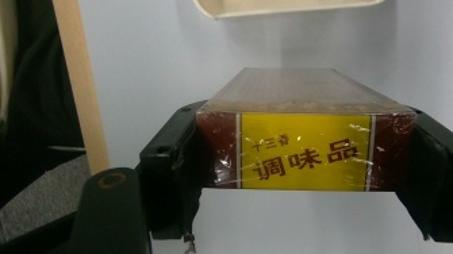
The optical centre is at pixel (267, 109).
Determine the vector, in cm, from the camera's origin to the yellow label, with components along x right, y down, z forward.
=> (0.9, 1.0, 7.1)
